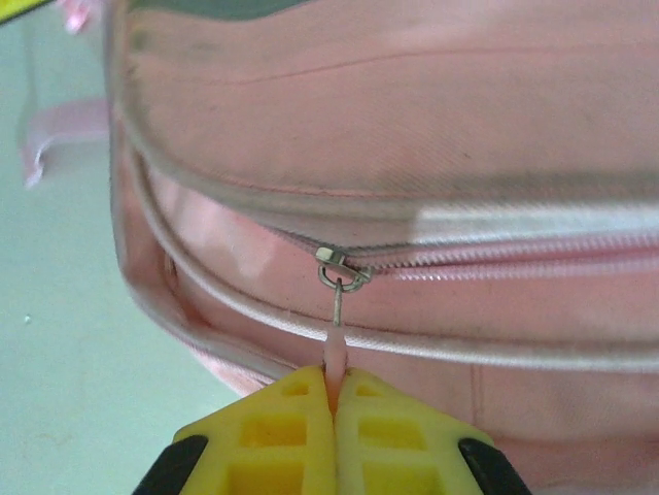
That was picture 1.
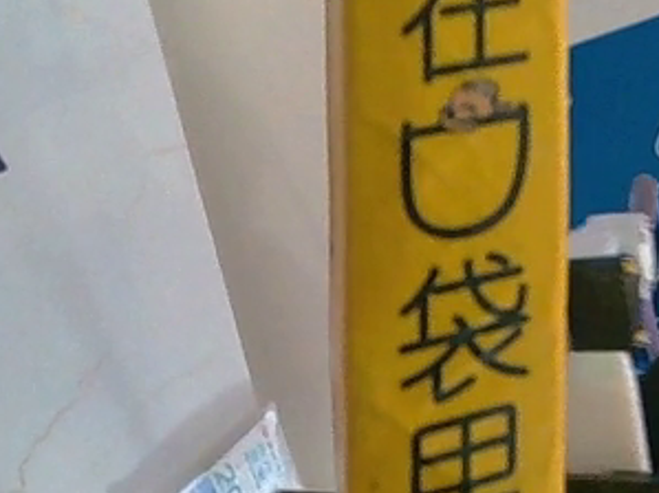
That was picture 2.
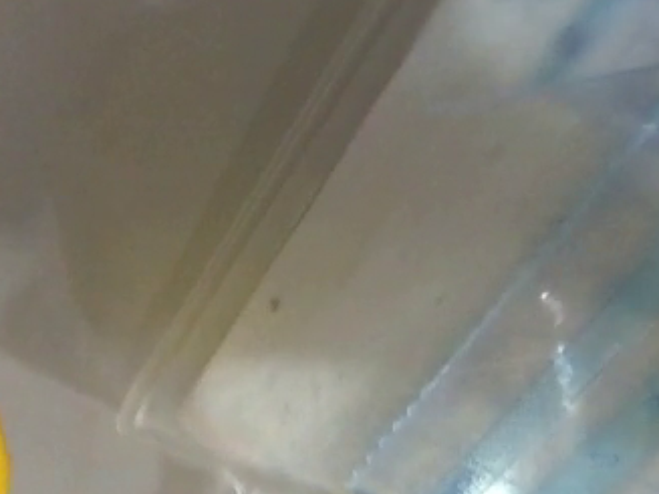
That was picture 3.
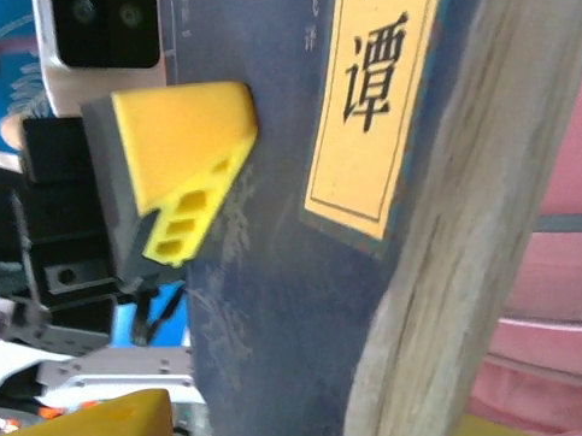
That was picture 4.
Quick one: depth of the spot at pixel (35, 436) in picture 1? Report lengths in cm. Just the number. 23.4
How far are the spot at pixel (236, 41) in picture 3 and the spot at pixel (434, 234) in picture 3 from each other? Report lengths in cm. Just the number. 3.0
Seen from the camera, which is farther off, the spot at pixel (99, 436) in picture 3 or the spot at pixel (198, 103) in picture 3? spot at pixel (99, 436) in picture 3
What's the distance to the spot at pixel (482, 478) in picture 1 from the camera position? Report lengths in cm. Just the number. 5.4
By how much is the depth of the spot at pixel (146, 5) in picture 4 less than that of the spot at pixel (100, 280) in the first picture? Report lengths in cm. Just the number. 4.5
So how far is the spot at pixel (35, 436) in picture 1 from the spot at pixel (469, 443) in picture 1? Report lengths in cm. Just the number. 27.1
